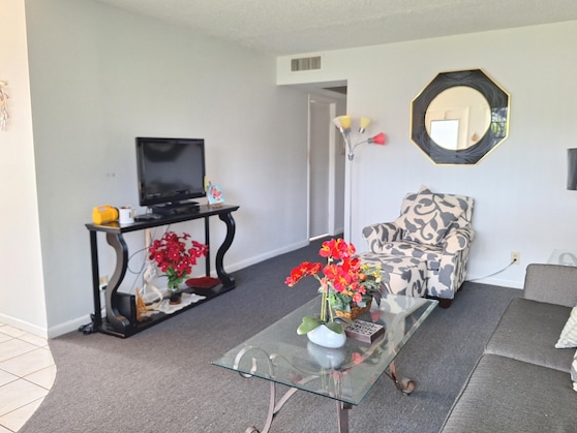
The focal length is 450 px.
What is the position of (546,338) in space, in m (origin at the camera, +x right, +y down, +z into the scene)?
(1.15, 0.54, 2.00)

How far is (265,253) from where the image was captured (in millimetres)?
5365

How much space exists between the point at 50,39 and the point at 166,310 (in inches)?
81.2

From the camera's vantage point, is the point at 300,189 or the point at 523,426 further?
the point at 300,189

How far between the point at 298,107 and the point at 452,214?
256cm

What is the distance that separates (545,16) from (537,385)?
3.26m

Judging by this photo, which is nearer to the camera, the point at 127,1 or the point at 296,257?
the point at 127,1

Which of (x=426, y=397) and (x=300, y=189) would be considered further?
(x=300, y=189)

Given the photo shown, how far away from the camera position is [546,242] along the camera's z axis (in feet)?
13.5

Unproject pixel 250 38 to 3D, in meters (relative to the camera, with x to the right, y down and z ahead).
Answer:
(-0.36, -1.72, 4.41)

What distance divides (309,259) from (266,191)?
966 mm

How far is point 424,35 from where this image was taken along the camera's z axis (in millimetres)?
4294

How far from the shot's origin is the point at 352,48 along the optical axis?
189 inches

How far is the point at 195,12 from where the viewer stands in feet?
11.7

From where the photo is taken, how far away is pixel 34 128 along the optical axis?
2.98m

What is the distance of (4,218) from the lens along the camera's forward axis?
3.25m

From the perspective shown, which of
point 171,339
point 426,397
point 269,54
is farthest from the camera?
point 269,54

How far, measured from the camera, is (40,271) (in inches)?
123

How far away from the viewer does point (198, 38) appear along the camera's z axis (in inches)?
165

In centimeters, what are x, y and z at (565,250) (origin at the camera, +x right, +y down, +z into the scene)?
(219, 27, 356)

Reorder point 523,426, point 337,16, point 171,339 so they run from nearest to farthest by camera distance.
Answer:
point 523,426 < point 171,339 < point 337,16

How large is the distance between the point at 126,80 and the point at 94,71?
0.28 m

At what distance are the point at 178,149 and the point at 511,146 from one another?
9.81ft
